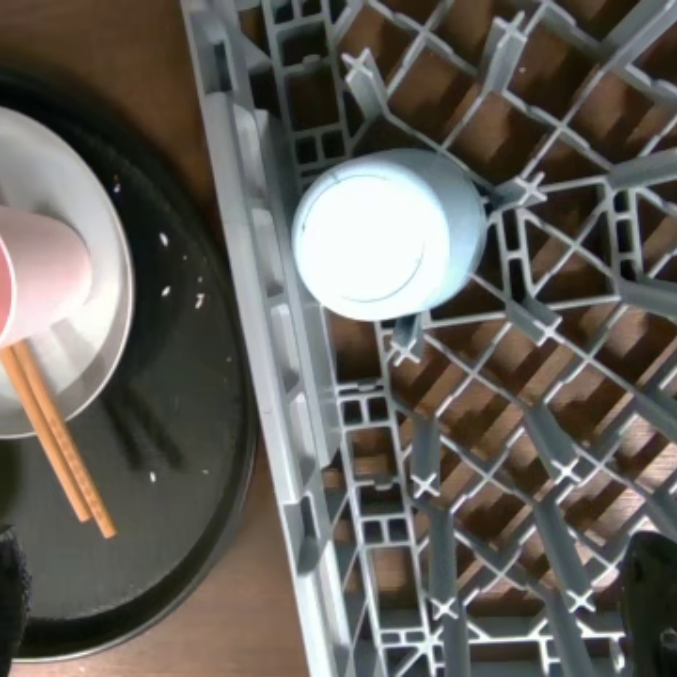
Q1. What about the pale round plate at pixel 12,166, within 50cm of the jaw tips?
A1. Yes.

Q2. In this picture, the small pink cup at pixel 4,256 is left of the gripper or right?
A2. left

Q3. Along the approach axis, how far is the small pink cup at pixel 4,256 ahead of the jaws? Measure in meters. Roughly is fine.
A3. 0.18

